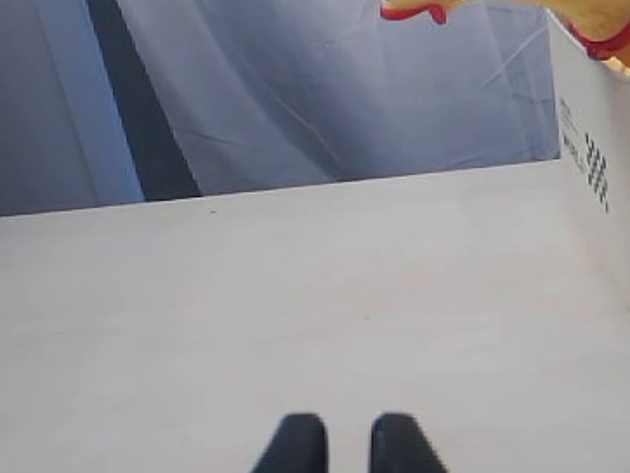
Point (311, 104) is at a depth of nine hundred twenty-one millimetres.
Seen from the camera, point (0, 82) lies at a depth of one thousand one hundred three millimetres.
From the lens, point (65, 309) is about five hundred ninety millimetres away.
